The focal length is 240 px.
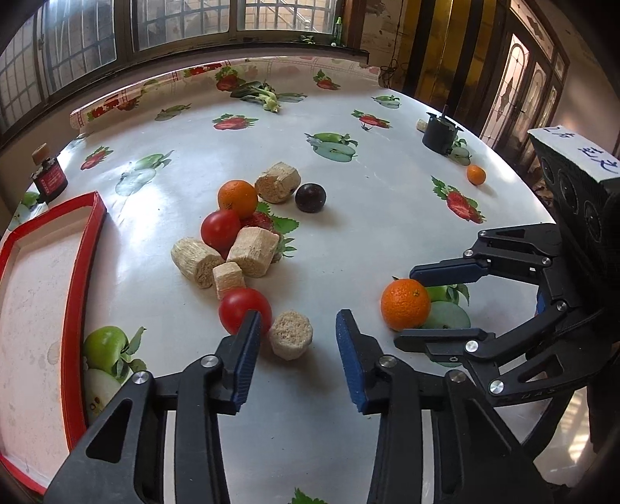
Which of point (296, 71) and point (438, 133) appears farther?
point (296, 71)

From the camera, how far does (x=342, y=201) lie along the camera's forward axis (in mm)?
235

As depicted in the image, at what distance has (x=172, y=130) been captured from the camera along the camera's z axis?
1.101 feet

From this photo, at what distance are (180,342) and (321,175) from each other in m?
0.219

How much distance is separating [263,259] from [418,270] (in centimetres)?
11.2

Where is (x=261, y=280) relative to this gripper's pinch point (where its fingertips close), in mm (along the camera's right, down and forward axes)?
(-26, -16, 42)

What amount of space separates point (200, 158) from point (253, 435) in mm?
298

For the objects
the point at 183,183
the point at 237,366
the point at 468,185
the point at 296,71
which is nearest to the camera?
the point at 237,366

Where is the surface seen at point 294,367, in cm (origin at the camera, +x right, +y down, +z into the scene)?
(-0.2, 7.0, 13.6)

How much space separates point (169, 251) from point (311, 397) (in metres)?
0.157

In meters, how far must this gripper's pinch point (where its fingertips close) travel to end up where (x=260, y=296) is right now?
0.024

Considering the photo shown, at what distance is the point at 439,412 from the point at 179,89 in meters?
0.670

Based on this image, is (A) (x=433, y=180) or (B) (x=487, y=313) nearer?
(B) (x=487, y=313)

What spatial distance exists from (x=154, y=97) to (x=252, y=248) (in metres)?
0.552

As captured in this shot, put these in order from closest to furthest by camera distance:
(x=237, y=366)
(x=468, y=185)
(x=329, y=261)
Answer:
(x=237, y=366) → (x=329, y=261) → (x=468, y=185)

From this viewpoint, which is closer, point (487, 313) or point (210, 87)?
point (487, 313)

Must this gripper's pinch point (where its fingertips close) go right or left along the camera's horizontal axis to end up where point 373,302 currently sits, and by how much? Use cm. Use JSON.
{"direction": "right", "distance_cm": 5.6}

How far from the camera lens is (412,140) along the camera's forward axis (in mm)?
366

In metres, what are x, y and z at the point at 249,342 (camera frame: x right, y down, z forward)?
(-0.020, 0.036, 0.093)

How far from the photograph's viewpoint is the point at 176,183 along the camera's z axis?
0.238 meters

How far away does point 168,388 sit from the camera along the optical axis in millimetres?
66

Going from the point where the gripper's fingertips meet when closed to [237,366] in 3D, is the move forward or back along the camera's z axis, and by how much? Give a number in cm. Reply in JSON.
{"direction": "back", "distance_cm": 5.5}

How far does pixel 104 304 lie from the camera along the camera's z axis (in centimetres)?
14.5

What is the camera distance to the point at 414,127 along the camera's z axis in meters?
0.419

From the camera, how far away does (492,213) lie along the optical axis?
26.0 centimetres

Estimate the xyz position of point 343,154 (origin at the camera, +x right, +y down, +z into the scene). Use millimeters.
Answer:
(61, -135, 297)

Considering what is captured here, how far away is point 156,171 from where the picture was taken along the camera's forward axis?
255 millimetres
